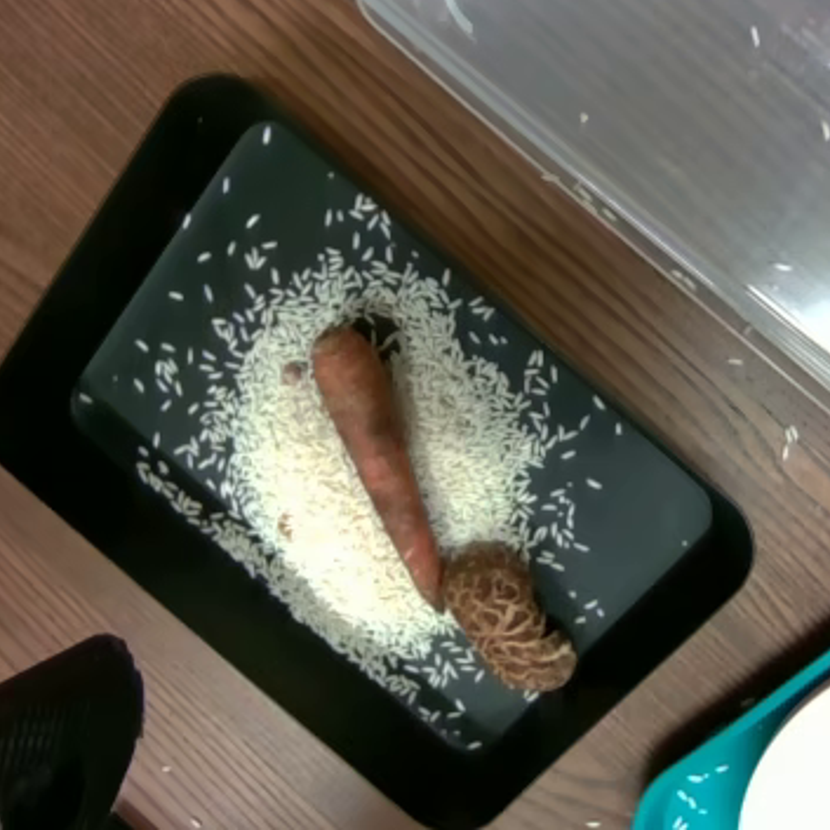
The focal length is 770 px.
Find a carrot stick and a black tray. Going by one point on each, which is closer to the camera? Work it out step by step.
Carrot stick: at (349, 370), depth ≈ 29.6 cm
Black tray: at (71, 426), depth ≈ 34.6 cm
Depths: 29.6 < 34.6
Answer: carrot stick
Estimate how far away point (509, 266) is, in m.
0.303
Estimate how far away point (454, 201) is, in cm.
30.1
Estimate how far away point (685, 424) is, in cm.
30.6
